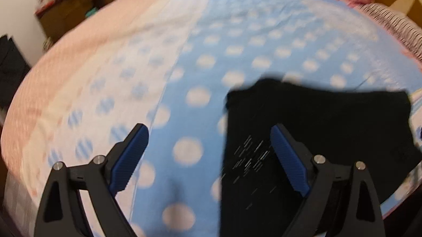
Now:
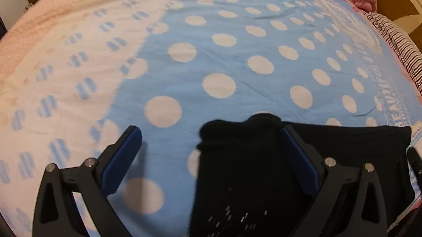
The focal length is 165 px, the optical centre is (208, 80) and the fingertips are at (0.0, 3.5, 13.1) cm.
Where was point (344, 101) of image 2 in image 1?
[332, 81]
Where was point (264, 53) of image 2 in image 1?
[264, 56]
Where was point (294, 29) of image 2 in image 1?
[287, 35]
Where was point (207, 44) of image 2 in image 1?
[222, 55]
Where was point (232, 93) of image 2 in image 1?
[242, 82]
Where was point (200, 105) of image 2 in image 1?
[223, 90]
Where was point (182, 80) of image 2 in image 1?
[209, 77]
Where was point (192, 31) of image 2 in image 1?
[210, 47]
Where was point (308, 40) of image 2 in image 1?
[300, 41]
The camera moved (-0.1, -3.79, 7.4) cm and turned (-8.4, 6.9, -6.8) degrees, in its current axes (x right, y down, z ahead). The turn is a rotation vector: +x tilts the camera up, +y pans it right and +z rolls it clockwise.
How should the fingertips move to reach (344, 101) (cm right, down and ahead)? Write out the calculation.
Match in image 1: (332, 81)
Lens distortion: too large to triangulate
Depth by eye ≈ 15.6 cm
Right of the camera ≈ 17.3 cm
Down from the camera ≈ 2.7 cm
From the fingertips = (right, down, depth) - fingertips = (17.3, 2.7, 15.6) - (0.0, 3.5, 13.1) = (17.3, -0.8, 2.5) cm
Between the fingers? no
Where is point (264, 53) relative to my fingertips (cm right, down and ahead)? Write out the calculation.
Match in image 1: (264, 56)
Lens distortion: small
Corrected for the turn = (264, 56) rotated by (8.4, -6.9, 6.8) degrees = (248, 38)
Parallax in x = 248 - 264 = -16 px
Pixels from centre = 248 - 208 = 40 px
Depth = (focal length · move right - pixels from centre · move ahead) / parallax = (165 · (-0.1) - 40 · 7.4) / (-16) = (-16.5 - 296) / (-16) = -312.5 / (-16) = 19.5 cm
Right of the camera ≈ 7.0 cm
Down from the camera ≈ -3.3 cm
From the fingertips = (right, down, depth) - fingertips = (7.0, -3.3, 19.5) - (0.0, 3.5, 13.1) = (7.0, -6.8, 6.4) cm
Between the fingers? no
